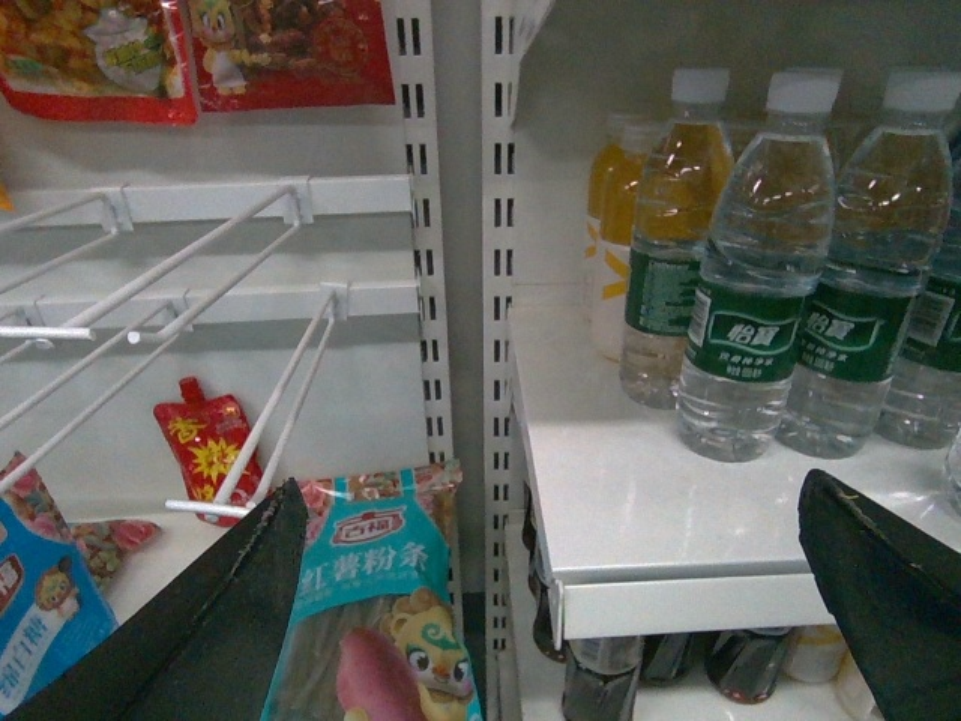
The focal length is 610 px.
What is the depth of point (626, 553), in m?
0.33
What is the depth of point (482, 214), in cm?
56.3
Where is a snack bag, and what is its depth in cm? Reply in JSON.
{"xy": [265, 53], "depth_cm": 43.0}
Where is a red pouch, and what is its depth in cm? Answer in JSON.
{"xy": [204, 428], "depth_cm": 63.2}
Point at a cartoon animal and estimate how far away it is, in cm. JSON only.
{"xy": [418, 622], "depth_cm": 51.5}
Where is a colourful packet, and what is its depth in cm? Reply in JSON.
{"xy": [376, 652], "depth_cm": 48.6}
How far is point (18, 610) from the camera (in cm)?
40.2
